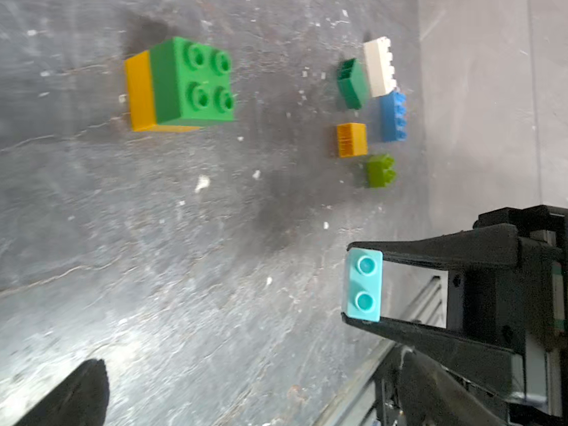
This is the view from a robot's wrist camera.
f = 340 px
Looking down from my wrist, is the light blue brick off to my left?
no

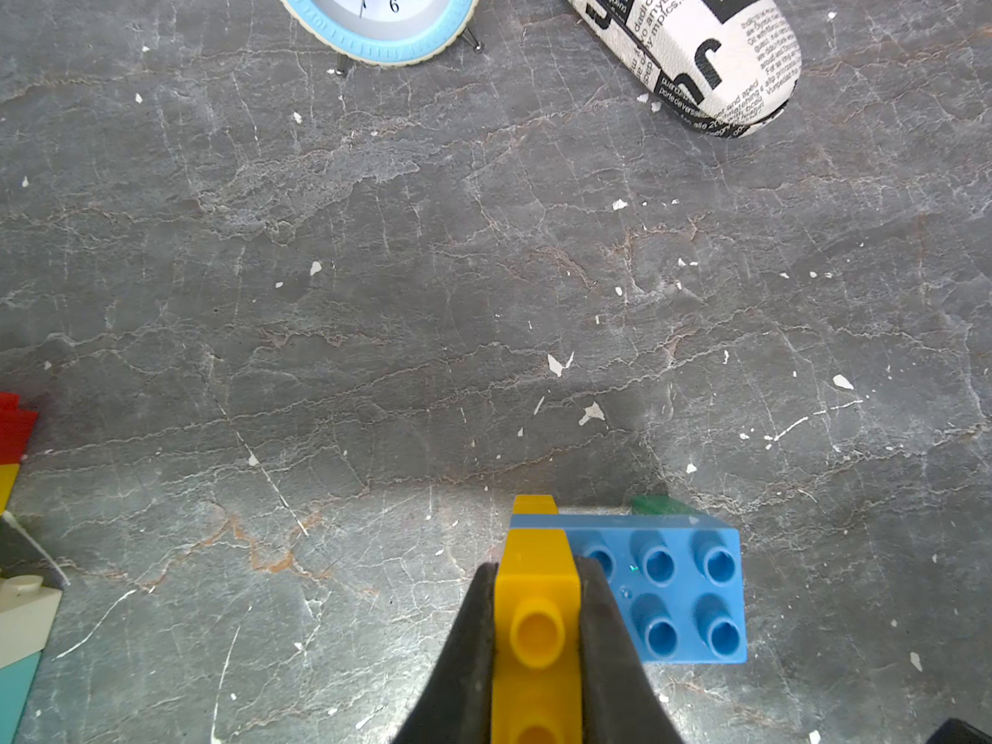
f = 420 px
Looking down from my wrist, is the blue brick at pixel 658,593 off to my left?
no

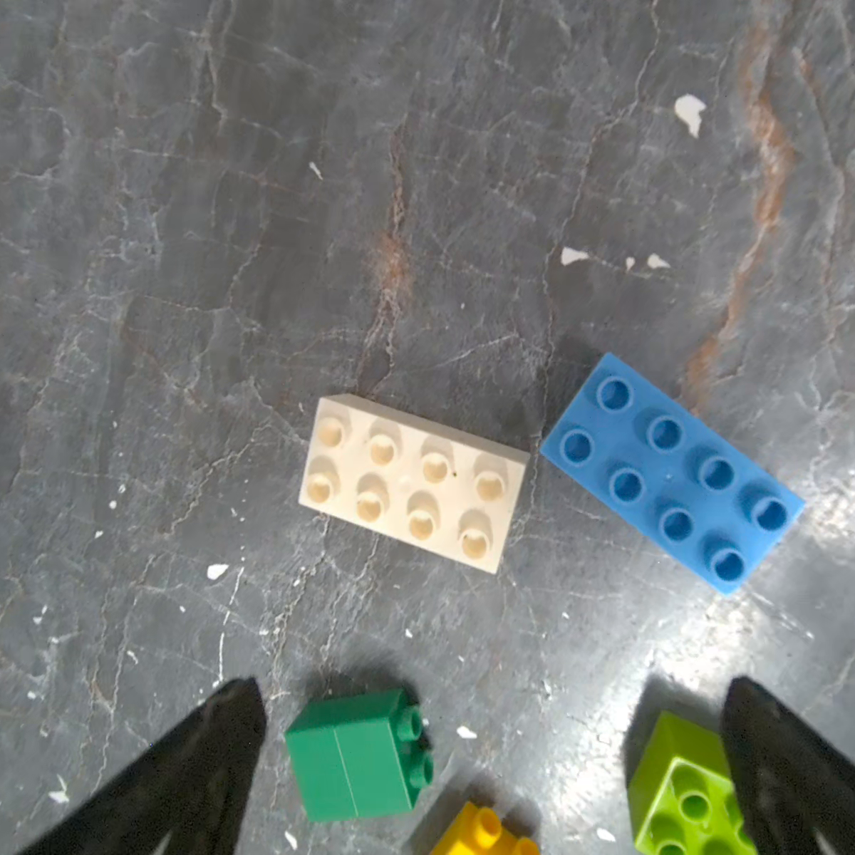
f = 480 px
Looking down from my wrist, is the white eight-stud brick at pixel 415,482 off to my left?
yes

